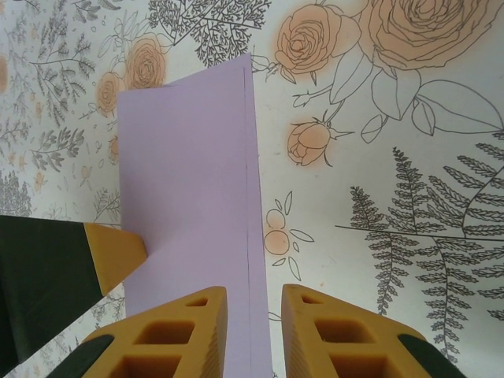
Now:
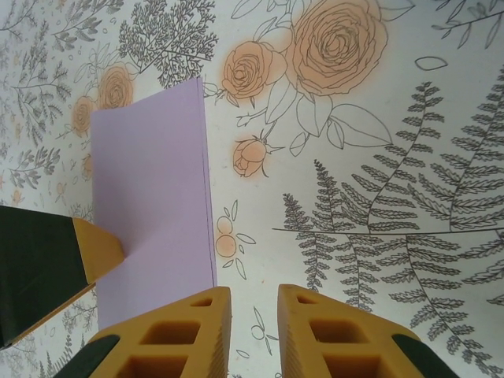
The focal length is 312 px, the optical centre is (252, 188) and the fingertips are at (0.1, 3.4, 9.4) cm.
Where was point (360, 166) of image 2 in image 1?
[456, 157]
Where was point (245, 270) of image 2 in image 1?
[300, 270]
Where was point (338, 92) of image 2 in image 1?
[429, 65]
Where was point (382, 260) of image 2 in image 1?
[480, 270]
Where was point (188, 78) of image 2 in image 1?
[232, 50]
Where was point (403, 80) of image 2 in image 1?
out of view
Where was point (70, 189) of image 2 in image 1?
[96, 173]
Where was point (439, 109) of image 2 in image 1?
out of view
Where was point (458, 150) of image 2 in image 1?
out of view
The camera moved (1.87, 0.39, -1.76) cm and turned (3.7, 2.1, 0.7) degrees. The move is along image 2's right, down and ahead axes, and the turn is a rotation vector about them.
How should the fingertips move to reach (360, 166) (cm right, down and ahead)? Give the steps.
Match in image 1: (456, 157)
Lens distortion: small
With the camera's turn undone = (456, 157) rotated by (-3.7, -2.1, -0.7) degrees = (439, 175)
Disparity in x = 439 − 360 = 79 px
Pixels from centre = 439 − 252 = 187 px
Depth = (focal length × move right − pixels from centre × move ahead) ÷ disparity = (312 × 1.87 − 187 × (-1.76)) ÷ 79 = (583.44 − (-329.12)) ÷ 79 = 912.56 ÷ 79 = 11.6 cm
Right of the camera = (x − centre x) × depth ÷ focal length = (360 − 252) × 11.6 ÷ 312 = 4.0 cm
Down from the camera = (y − centre y) × depth ÷ focal length = (166 − 188) × 11.6 ÷ 312 = -0.8 cm
Offset = (right, down, depth) − fingertips = (4.0, -0.8, 11.6) − (0.1, 3.4, 9.4) = (3.9, -4.2, 2.2) cm
Is that point where the fingertips would close? no
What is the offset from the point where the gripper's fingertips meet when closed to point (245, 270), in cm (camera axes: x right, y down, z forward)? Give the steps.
Match in image 1: (300, 270)
Lens distortion: small
With the camera's turn undone = (300, 270) rotated by (-3.7, -2.1, -0.7) degrees = (290, 291)
Disparity in x = 290 − 245 = 45 px
Pixels from centre = 290 − 252 = 38 px
Depth = (focal length × move right − pixels from centre × move ahead) ÷ disparity = (312 × 1.87 − 38 × (-1.76)) ÷ 45 = (583.44 − (-66.88)) ÷ 45 = 650.32 ÷ 45 = 14.5 cm
Right of the camera = (x − centre x) × depth ÷ focal length = (245 − 252) × 14.5 ÷ 312 = -0.3 cm
Down from the camera = (y − centre y) × depth ÷ focal length = (270 − 188) × 14.5 ÷ 312 = 3.8 cm
Offset = (right, down, depth) − fingertips = (-0.3, 3.8, 14.5) − (0.1, 3.4, 9.4) = (-0.4, 0.4, 5.1) cm
Is that point where the fingertips would close? no
